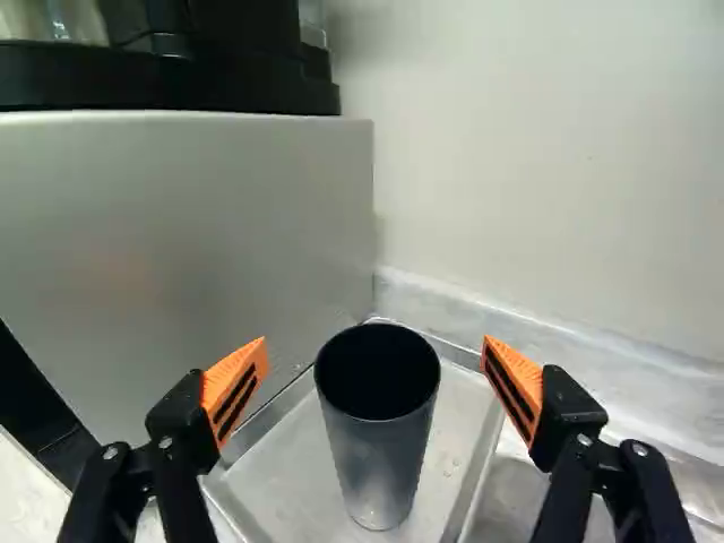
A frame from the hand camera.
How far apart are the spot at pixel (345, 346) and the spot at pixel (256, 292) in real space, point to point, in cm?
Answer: 10.4 centimetres
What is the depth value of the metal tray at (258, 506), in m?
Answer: 0.254 metres
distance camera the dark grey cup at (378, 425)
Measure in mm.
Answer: 151 millimetres
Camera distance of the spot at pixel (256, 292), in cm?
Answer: 25.5 centimetres
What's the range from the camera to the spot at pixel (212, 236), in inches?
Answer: 8.2 inches
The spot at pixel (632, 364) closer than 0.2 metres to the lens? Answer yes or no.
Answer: no
